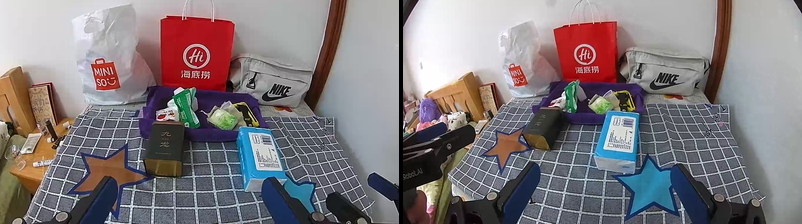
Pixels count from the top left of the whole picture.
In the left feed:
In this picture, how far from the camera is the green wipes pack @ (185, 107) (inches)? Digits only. 19.9
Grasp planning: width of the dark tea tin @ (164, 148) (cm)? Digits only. 7.8
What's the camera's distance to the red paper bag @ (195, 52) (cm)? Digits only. 53.7
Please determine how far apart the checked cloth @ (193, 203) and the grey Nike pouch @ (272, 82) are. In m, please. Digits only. 0.494
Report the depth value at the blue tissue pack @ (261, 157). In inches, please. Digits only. 14.7
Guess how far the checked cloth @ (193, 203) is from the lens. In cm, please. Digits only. 34.5
